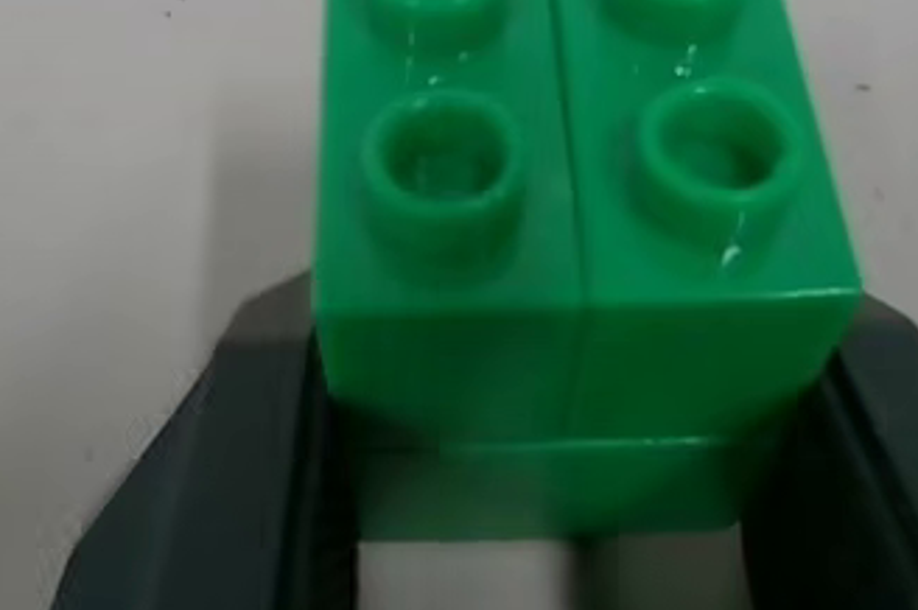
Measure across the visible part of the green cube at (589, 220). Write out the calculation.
Real span ≈ 3.3 cm
Edges: (315, 230), (843, 212)
Span in pixels = √((843 - 315)² + (230 - 212)²) = 528 px
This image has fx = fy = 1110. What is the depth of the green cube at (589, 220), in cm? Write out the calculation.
Distance = focal length · real span / span in pixels = 1110 · 3.3 / 528 = 6.9 cm
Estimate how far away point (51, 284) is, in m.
0.110
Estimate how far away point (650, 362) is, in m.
0.071
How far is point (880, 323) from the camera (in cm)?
7.8
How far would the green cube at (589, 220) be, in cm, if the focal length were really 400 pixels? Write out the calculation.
Distance = focal length · real span / span in pixels = 400 · 3.3 / 528 = 2.5 cm
